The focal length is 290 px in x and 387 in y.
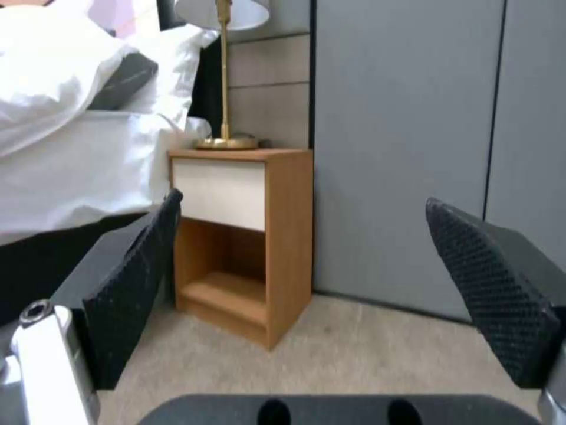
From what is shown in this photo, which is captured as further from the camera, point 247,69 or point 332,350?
point 247,69

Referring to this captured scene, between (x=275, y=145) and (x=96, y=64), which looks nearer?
(x=96, y=64)

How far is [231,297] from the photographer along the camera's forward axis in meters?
0.954

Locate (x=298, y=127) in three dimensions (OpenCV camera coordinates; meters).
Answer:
(0.049, -0.232, 1.046)

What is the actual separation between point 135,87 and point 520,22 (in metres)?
1.128

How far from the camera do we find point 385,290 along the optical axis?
1.025 meters

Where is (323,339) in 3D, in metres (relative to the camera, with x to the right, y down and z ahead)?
(0.118, 0.290, 0.869)

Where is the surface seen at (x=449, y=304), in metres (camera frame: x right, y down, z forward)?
(0.550, 0.232, 0.948)

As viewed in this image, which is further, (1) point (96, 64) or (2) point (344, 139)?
(2) point (344, 139)

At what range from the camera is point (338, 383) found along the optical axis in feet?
2.312

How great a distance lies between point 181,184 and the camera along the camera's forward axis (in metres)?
0.902

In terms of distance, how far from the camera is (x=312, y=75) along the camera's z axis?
101.5 cm

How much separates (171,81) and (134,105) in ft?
0.485

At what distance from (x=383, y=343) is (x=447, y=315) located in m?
0.275

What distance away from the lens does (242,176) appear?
77.7 cm

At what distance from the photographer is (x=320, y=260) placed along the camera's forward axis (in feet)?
3.620

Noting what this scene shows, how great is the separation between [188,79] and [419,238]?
0.901 metres

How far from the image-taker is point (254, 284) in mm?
1027

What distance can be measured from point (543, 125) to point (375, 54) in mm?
495

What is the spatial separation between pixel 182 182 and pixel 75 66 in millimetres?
345

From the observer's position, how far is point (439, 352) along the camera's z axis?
81.8 cm
